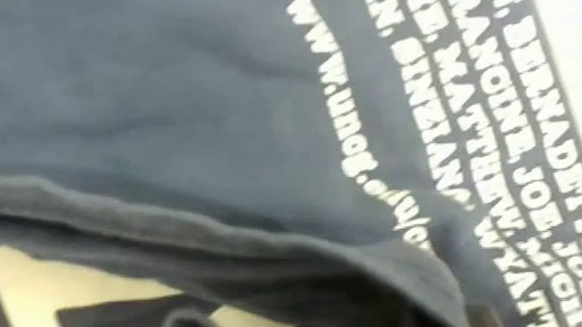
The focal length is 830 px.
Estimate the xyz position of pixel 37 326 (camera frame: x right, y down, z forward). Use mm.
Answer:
(-84, 54, 270)

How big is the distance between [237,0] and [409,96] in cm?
7.2

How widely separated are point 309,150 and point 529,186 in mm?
91

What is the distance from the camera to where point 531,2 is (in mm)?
325

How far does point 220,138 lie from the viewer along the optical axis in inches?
11.28

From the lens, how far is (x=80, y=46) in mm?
273

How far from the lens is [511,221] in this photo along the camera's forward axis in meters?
0.32

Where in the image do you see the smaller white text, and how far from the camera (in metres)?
(384,15), 0.305 metres

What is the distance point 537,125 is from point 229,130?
0.12 m

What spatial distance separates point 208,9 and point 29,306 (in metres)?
0.12

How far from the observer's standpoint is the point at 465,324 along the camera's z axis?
0.498 feet

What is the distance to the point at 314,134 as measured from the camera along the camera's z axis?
0.30m

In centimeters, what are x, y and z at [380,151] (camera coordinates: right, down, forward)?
(3.3, -0.4, 30.3)

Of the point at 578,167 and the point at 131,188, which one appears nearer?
the point at 131,188

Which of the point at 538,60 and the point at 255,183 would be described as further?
the point at 538,60

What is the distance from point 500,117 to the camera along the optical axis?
0.32m

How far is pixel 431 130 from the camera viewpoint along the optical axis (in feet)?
1.02

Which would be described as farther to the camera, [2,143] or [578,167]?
[578,167]
